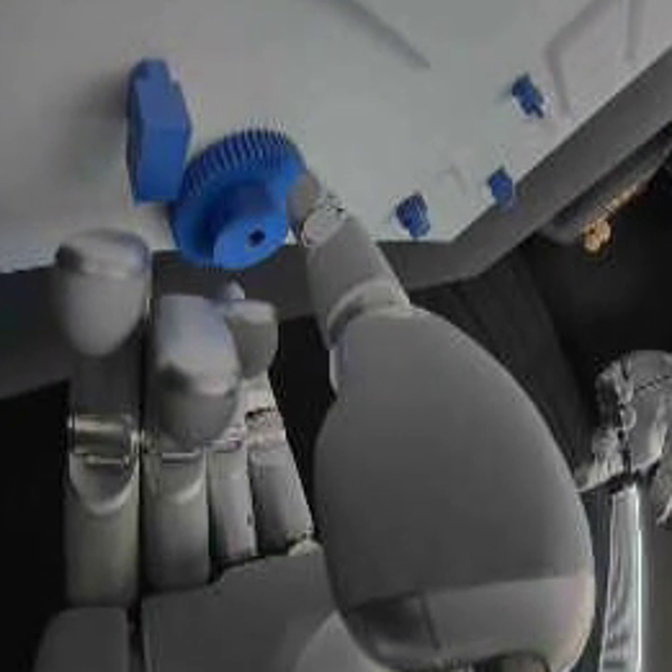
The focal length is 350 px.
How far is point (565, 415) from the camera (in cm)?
161.1
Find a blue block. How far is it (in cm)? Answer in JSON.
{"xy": [158, 130], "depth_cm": 6.6}
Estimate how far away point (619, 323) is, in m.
1.988
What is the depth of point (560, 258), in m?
2.257
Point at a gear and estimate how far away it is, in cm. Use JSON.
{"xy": [240, 196], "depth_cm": 11.9}
